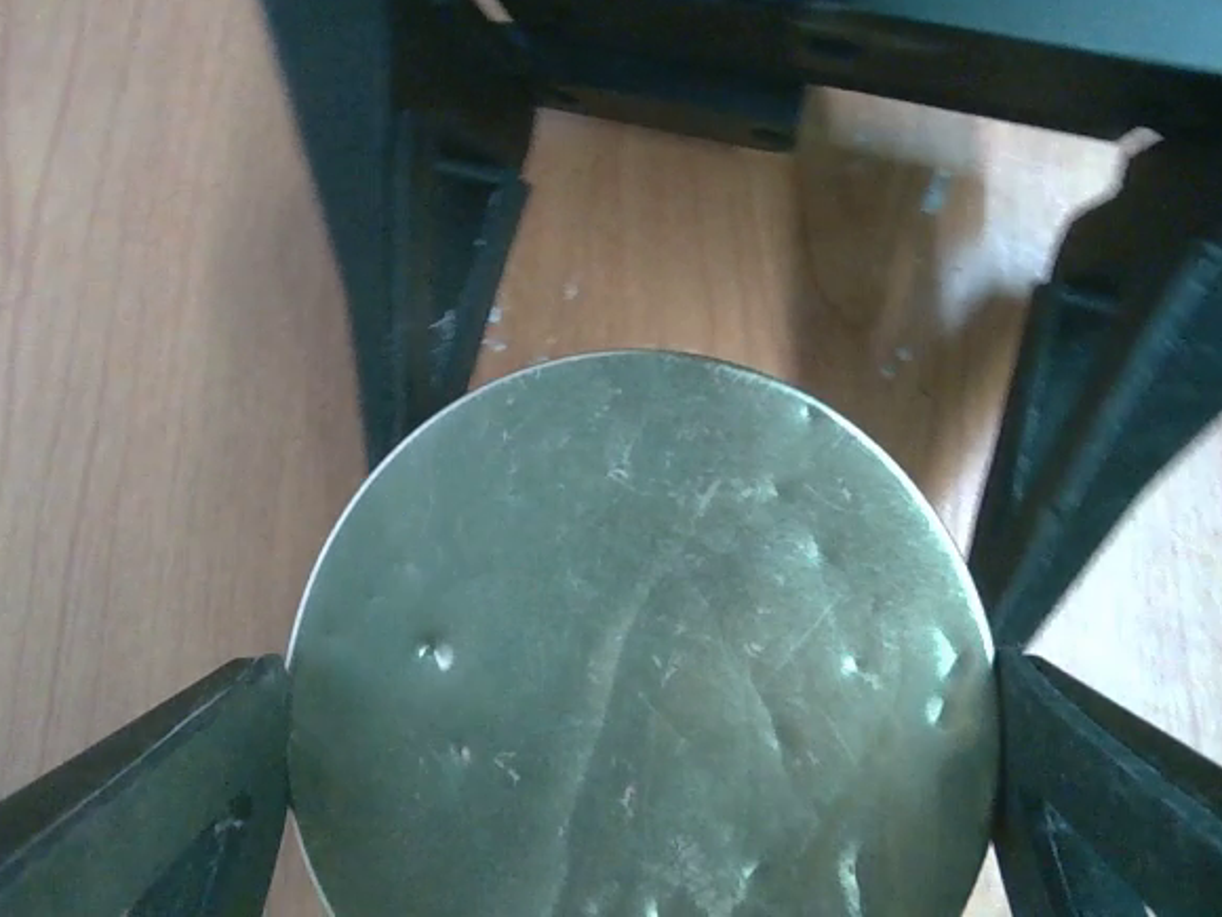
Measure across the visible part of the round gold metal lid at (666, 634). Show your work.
Physical size ≈ 7.9 cm
Edges: (293, 634), (987, 634)
Size in pixels = 987 − 293 = 694 px
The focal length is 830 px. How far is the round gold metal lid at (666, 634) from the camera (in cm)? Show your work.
Depth = focal length × physical size ÷ size in pixels = 830 × 7.9 ÷ 694 = 9.4 cm
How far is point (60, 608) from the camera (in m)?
0.166
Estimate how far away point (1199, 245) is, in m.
0.092
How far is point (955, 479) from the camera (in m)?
0.158
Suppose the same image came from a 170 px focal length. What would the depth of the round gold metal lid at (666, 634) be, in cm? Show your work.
Depth = focal length × physical size ÷ size in pixels = 170 × 7.9 ÷ 694 = 1.9 cm
